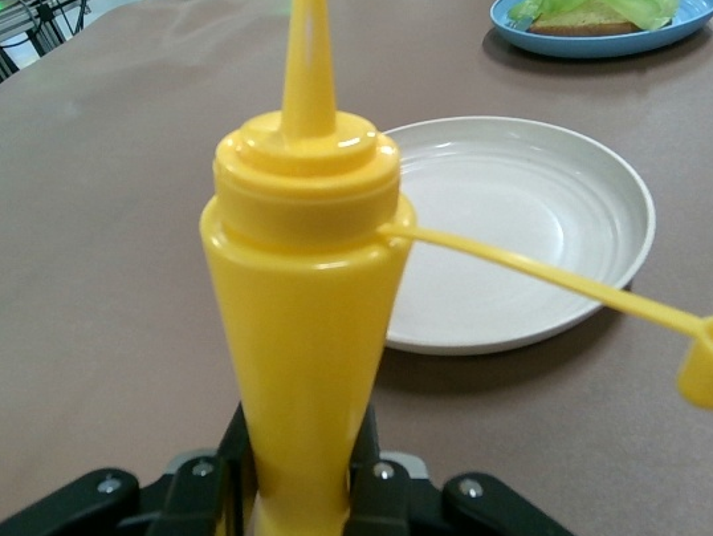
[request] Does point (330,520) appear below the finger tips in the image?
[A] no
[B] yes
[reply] B
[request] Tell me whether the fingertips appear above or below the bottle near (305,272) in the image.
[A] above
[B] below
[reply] B
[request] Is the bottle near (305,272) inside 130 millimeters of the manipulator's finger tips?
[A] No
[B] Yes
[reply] B
